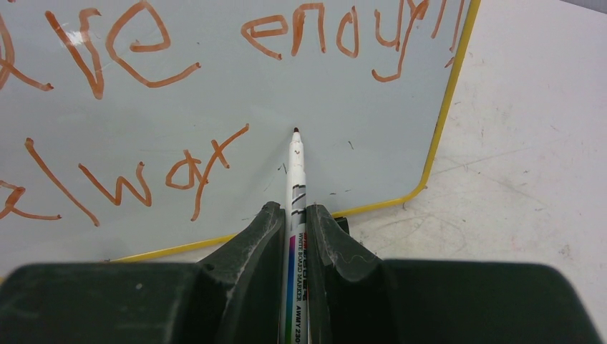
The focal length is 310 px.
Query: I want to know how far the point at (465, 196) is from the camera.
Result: 28.0 cm
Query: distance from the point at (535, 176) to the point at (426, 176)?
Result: 14.3 cm
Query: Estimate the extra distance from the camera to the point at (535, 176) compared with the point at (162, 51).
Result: 16.1 cm
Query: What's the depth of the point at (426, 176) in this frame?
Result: 24.0 cm
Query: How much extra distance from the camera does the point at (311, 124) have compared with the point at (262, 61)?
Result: 2.9 cm
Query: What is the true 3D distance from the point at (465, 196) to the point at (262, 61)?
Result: 22.4 cm
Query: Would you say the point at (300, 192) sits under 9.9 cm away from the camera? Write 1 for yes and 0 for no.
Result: 0
